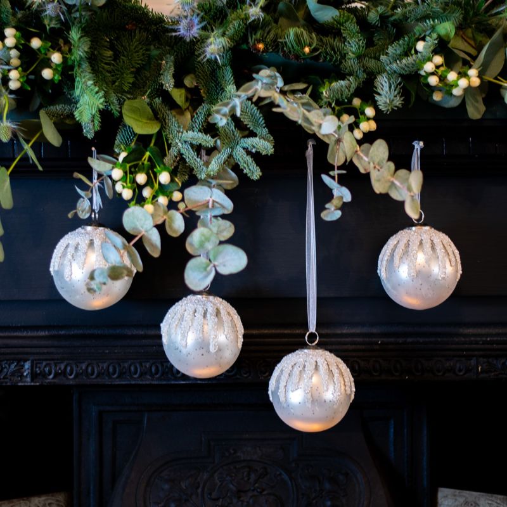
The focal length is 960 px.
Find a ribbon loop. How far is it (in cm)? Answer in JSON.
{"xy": [310, 246], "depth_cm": 94.9}
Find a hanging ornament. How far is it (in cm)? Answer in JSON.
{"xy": [312, 368], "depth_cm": 88.4}
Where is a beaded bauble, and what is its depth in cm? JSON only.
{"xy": [419, 267], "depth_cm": 89.8}
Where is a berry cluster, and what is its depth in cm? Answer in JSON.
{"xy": [446, 77], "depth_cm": 87.1}
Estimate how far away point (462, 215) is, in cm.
99.3
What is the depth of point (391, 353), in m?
0.99
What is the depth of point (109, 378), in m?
1.00
